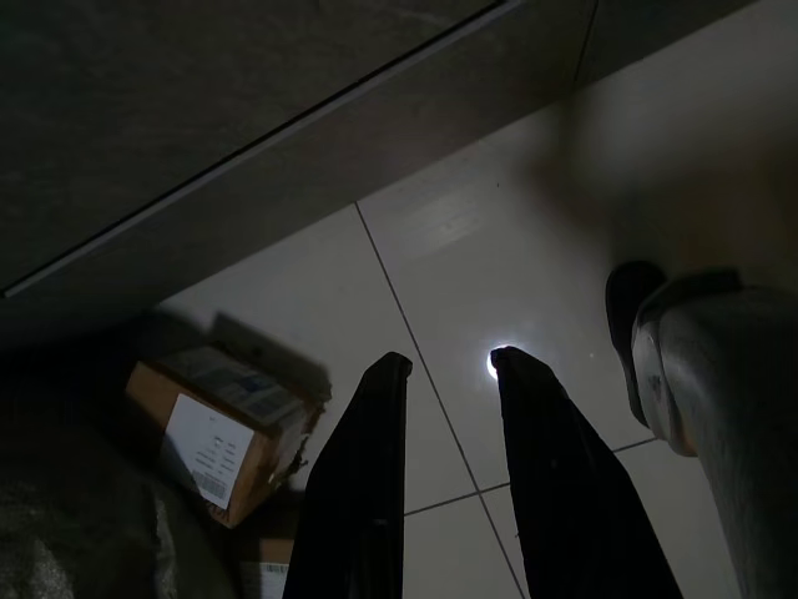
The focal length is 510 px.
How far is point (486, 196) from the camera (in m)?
0.657
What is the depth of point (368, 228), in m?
0.694
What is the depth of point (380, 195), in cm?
68.5
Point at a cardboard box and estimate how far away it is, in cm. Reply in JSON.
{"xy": [226, 431], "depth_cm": 57.0}
